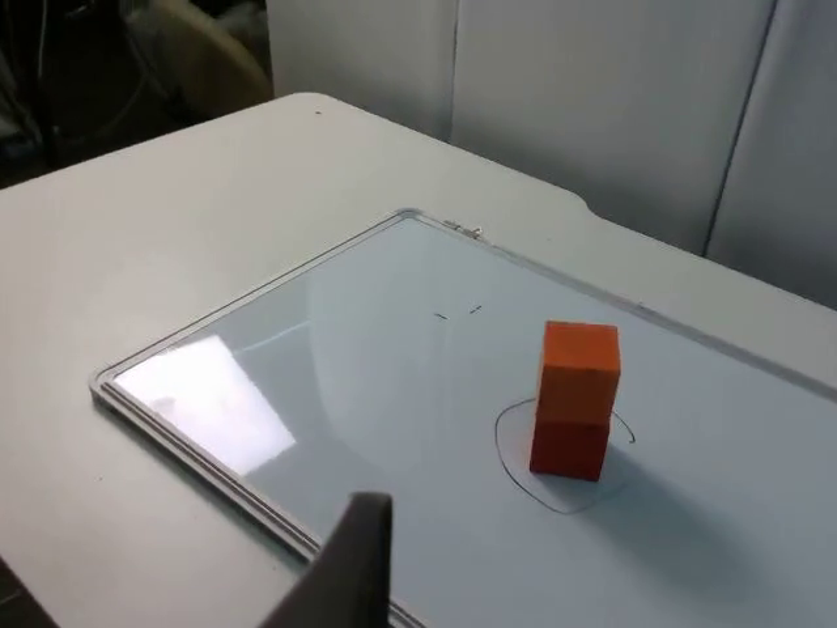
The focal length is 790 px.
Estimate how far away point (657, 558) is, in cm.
51.1
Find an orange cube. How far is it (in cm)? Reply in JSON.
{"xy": [580, 370], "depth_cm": 50.2}
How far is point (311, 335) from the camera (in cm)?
69.3
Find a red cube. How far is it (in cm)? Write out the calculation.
Location: (572, 446)
Edge pixels: (568, 476), (585, 324)
Size in pixels = sqrt((585 - 568)^2 + (476 - 324)^2) = 153 px
True size: about 10.9 cm
Depth = focal length * true size / size in pixels = 790 * 10.9 / 153 = 56.3 cm
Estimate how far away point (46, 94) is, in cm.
279.2
